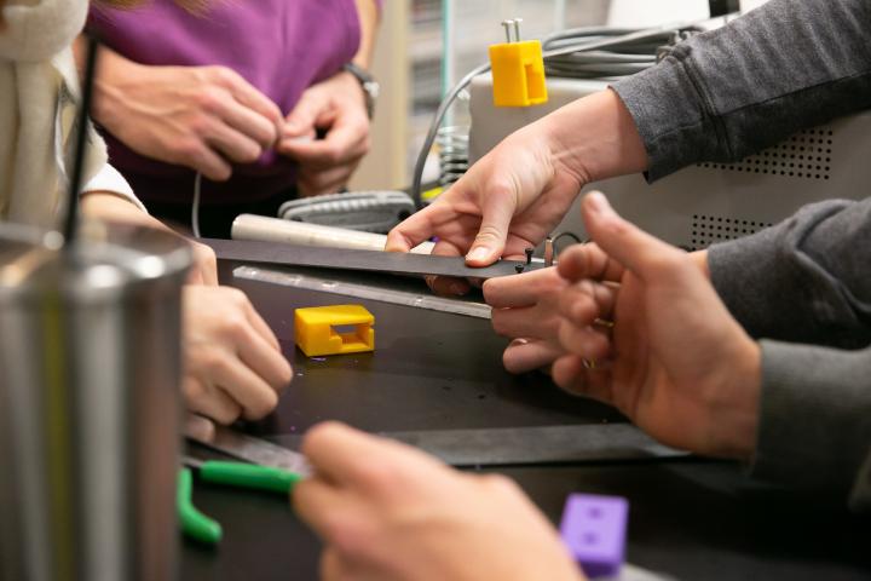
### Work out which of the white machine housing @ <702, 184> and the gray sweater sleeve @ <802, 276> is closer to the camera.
The gray sweater sleeve

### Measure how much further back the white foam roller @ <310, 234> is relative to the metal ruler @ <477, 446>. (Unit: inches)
15.0in

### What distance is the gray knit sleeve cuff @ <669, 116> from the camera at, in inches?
55.1in

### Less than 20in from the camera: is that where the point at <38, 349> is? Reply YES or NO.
NO

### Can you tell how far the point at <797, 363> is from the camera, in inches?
40.3in

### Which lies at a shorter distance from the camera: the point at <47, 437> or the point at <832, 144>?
The point at <47, 437>

